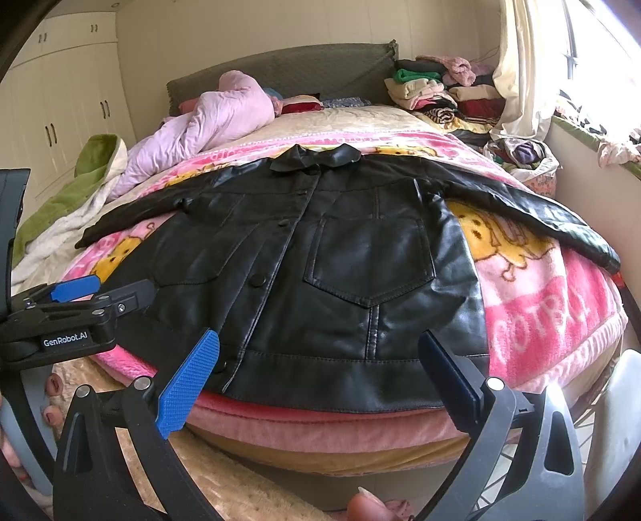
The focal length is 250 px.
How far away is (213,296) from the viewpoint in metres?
0.240

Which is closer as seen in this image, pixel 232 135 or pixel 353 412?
pixel 353 412

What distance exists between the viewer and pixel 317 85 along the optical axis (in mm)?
1701

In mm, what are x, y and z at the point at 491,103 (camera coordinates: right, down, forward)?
(1279, -1177, 1191)

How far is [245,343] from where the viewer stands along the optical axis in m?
0.199

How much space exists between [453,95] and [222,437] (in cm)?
201.7

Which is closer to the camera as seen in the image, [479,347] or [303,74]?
[479,347]

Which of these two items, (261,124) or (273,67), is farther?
(273,67)

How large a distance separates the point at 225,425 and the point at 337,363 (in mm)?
111

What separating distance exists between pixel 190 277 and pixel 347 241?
19.3 cm

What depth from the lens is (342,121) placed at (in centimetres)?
112.9

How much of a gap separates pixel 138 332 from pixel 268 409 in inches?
6.27

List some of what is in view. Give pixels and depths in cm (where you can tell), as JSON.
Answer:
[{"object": "black leather jacket", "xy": [359, 259], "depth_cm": 26.2}, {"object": "pink cartoon blanket", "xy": [541, 304]}, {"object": "curtain", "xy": [521, 71]}, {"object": "green-and-white blanket", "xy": [79, 188]}]

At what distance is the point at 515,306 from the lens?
0.198 meters

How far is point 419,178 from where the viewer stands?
36.8cm

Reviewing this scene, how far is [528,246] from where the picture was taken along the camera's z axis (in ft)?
0.855

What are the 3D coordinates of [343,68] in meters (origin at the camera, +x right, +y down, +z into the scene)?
(0.214, -1.653, 1.603)

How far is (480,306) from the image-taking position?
0.192m
